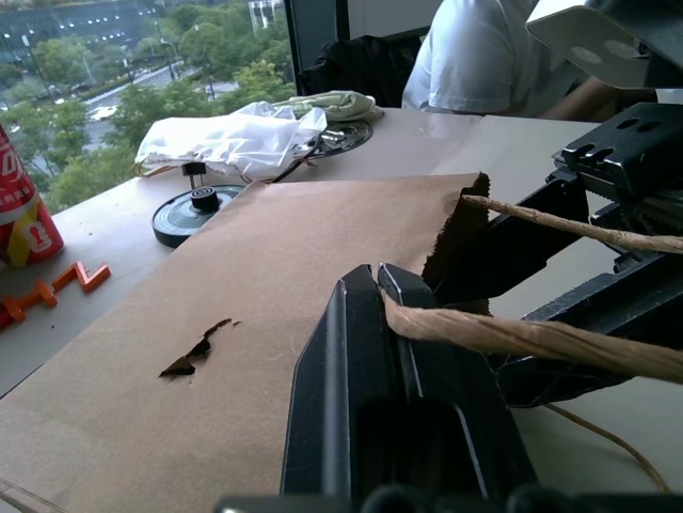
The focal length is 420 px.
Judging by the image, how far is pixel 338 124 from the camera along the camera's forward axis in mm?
705

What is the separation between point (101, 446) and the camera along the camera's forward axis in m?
0.106

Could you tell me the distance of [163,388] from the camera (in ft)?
0.384

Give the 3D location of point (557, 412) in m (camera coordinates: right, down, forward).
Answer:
(0.119, 0.081, 0.226)

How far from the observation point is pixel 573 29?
4.19 inches

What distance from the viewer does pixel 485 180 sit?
0.153m

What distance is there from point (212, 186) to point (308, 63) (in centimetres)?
59.9

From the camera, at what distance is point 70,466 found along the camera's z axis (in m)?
0.103

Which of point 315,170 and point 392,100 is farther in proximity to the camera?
point 392,100

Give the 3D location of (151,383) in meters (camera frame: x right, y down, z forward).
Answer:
(-0.054, 0.035, 0.121)

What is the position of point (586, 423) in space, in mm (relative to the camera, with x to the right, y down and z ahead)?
(132, 85, 221)

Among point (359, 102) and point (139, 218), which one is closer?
point (139, 218)

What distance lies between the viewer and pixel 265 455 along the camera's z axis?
0.090 metres

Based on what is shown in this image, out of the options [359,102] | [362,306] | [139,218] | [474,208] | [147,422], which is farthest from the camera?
[359,102]

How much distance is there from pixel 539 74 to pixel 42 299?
0.884m

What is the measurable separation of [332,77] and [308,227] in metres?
0.777

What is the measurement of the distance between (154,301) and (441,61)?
0.829m

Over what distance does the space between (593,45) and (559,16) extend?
15mm

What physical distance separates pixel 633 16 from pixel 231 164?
18.94 inches

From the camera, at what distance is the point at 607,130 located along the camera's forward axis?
0.459 ft

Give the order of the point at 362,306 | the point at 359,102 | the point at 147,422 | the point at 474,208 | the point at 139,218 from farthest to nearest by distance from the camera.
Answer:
the point at 359,102 → the point at 139,218 → the point at 474,208 → the point at 147,422 → the point at 362,306

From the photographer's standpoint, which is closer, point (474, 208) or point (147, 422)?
point (147, 422)

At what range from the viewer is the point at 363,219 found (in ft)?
0.539
